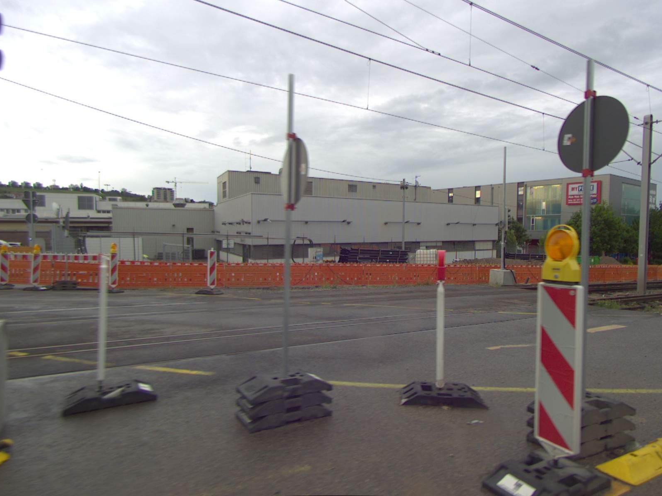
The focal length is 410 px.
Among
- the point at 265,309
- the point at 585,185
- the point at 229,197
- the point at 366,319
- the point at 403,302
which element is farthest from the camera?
the point at 229,197

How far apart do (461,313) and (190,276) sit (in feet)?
46.3

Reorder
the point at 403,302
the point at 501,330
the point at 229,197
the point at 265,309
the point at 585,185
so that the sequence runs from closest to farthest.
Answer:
the point at 585,185 → the point at 501,330 → the point at 265,309 → the point at 403,302 → the point at 229,197

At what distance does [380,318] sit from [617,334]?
14.3 feet

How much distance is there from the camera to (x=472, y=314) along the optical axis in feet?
29.8

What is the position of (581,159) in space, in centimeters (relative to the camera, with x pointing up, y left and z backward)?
(63, -184, -297)

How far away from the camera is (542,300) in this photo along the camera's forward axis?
8.90ft

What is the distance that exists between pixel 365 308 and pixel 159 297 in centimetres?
536

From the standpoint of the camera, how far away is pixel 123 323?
7.41 meters

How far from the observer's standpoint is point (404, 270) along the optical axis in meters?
20.4

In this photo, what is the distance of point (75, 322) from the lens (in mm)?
7275

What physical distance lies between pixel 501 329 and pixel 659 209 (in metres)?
89.2

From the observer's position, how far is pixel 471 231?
5286cm

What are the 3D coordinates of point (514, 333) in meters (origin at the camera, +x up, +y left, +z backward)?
(-1.49, -3.31, -7.30)

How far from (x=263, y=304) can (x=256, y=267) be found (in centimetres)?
826

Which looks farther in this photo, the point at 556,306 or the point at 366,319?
the point at 366,319

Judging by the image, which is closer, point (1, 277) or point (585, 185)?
point (585, 185)

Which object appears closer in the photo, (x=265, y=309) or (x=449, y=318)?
(x=449, y=318)

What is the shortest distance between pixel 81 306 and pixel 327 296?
6.00 meters

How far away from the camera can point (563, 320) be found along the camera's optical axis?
256 centimetres

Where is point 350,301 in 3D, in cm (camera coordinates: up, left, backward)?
(-136, -52, -1075)

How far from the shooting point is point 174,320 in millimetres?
7624

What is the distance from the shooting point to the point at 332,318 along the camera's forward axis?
8372mm
